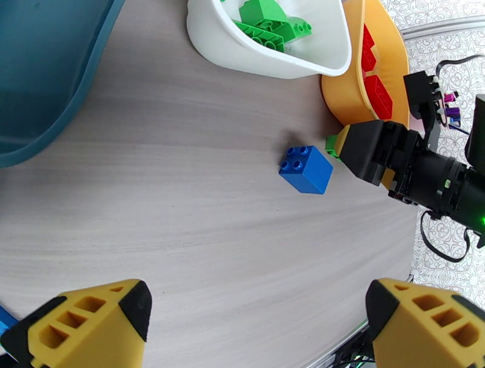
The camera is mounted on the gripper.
does moving the white tub located at (324, 52) to the teal container located at (64, 63) mean bringing it closer to the camera or farther from the camera?
closer
To reach the teal container located at (64, 63), does the yellow tub located at (345, 97) need to go left or right, judging by the image?
left
Comparing the blue brick located at (305, 167) with the green lego located at (267, 39), which one lies closer to the fingertips of the gripper?
the blue brick
does moving the yellow tub located at (345, 97) to the teal container located at (64, 63) mean bringing it closer to the camera or farther from the camera?
closer
Picture-wise, does getting the blue brick located at (305, 167) to the white tub located at (324, 52) require moving it down or up?
up
Getting the white tub located at (324, 52) to the teal container located at (64, 63) means moving it which way on screen, right or left?
left
To land on the yellow tub located at (345, 97), should the green lego located at (267, 39) move up or down on screen?
down
